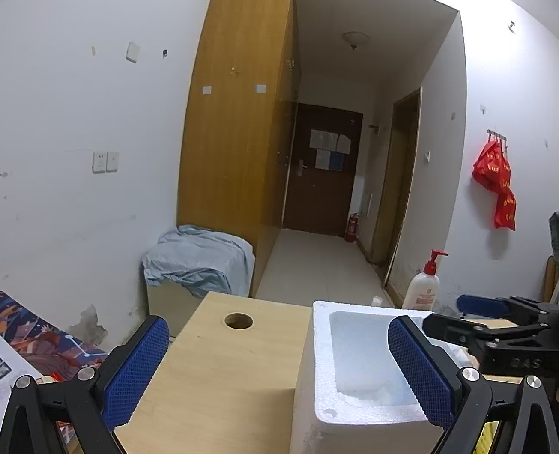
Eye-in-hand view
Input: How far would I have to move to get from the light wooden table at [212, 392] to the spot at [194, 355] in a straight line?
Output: 0.09 meters
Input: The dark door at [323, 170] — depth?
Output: 4.09 meters
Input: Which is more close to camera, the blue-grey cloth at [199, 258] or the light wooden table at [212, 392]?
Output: The light wooden table
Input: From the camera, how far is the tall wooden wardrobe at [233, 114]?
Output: 1.57 meters
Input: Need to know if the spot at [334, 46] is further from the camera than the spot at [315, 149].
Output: No
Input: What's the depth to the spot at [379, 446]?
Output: 0.15 meters
